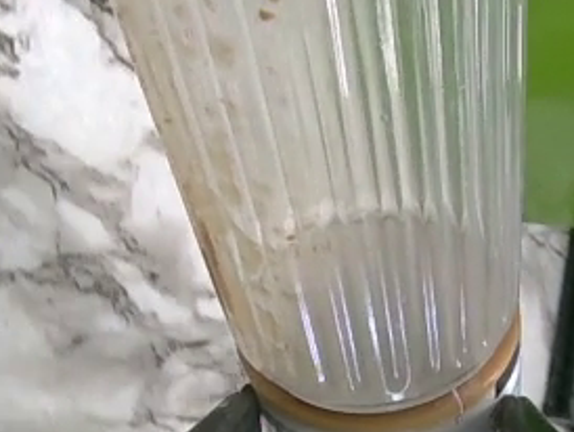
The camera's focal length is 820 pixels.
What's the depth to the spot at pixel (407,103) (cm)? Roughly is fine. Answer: Roughly 10 cm
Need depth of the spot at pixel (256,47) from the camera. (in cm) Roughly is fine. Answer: Roughly 9 cm
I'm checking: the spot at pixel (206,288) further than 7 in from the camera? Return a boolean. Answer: True
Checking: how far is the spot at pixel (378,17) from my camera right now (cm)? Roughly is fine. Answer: Roughly 9 cm
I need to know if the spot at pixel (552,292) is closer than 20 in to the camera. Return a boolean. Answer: False
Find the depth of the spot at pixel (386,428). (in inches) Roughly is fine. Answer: Roughly 5 in
